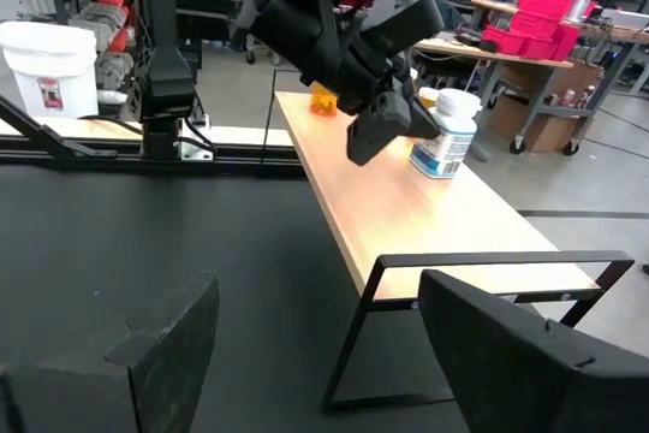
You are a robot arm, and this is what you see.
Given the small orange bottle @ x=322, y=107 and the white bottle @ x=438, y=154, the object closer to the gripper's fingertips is the white bottle.
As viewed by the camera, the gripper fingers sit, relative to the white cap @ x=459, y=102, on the left.
